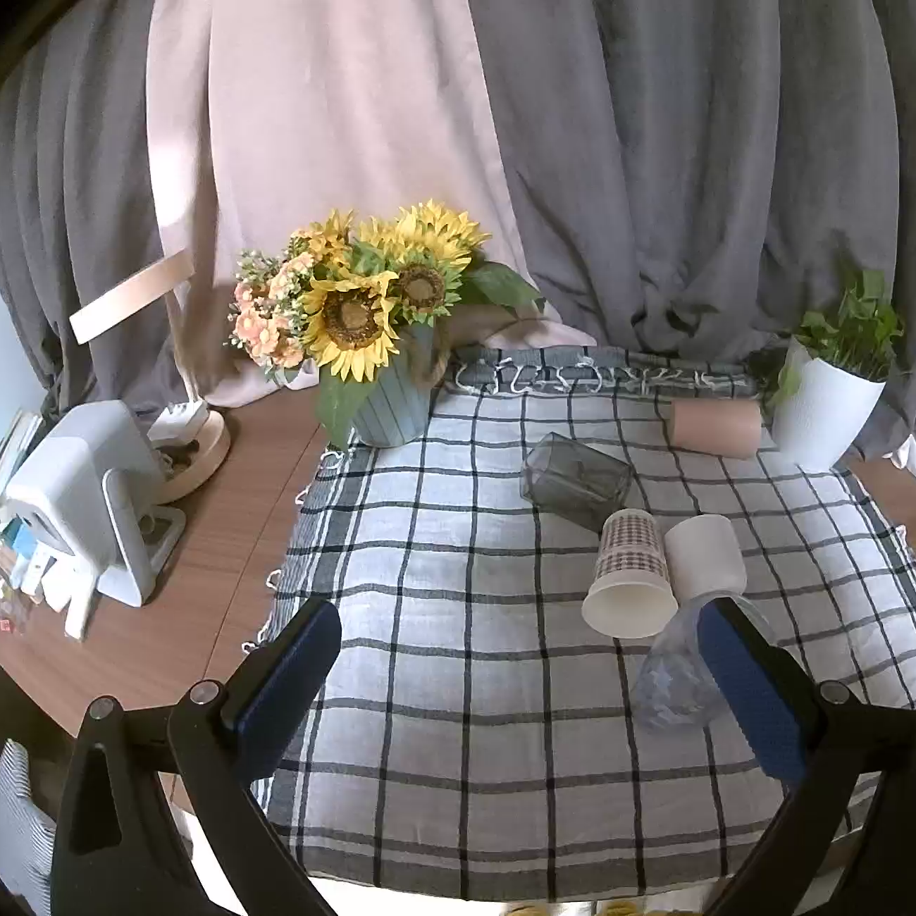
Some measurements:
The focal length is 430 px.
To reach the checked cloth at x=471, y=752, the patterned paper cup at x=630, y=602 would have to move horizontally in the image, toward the left.
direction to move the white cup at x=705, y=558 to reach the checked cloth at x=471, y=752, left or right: left
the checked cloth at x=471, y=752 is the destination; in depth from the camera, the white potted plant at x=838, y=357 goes closer
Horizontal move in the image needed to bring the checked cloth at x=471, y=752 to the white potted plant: right.
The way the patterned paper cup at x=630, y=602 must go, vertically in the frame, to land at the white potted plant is up.
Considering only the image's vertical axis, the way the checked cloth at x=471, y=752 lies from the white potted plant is down.
